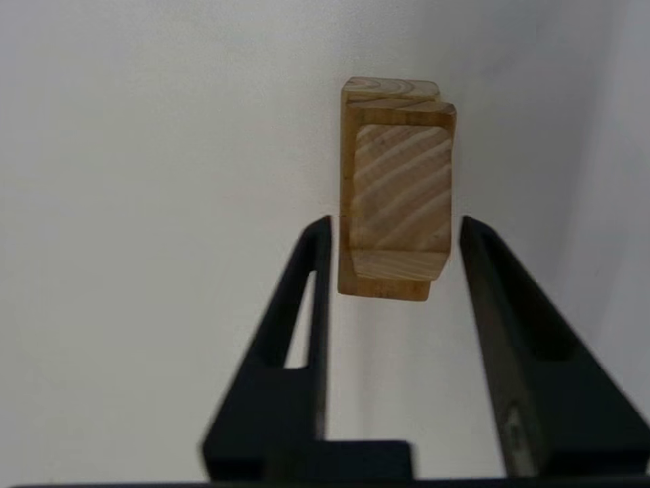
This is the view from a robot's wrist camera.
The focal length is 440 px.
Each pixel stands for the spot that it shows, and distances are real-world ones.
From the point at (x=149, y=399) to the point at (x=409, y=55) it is 22.6 centimetres.
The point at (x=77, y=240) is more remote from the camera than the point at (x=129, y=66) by 4.4 centimetres.
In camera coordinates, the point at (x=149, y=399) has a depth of 25.6 centimetres.
